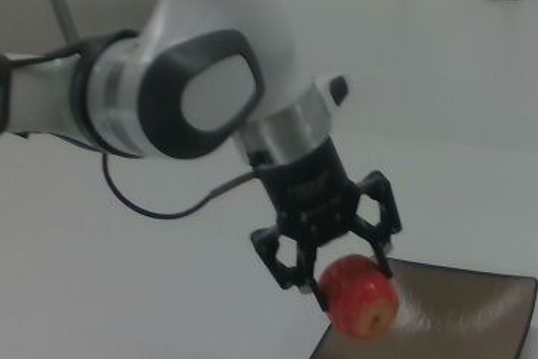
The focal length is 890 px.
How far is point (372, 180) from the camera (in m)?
0.84
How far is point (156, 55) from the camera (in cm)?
66.0
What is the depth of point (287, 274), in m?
0.84
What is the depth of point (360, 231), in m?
0.84
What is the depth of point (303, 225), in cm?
82.4
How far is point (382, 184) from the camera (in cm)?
82.9
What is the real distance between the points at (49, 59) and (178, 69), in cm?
13.4
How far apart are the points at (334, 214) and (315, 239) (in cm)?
3.0
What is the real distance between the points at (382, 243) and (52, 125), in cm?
32.4
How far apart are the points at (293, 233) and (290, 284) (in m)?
0.05
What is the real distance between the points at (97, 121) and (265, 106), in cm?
13.5
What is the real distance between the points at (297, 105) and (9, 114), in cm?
22.8
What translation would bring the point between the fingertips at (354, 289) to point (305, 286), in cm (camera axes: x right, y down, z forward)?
-4.9, -0.6, -2.6
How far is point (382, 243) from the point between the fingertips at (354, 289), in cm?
5.9
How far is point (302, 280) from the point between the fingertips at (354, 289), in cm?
6.4
